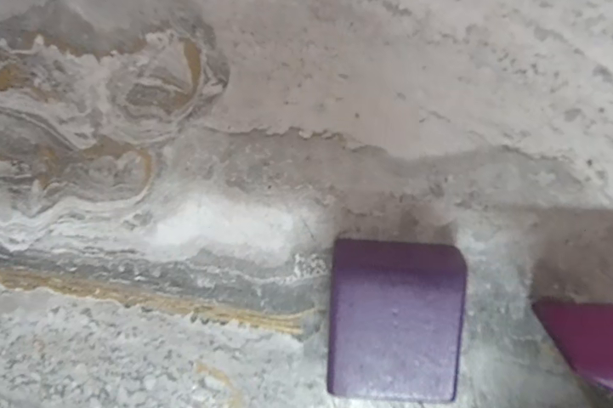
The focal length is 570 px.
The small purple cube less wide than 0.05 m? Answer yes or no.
yes
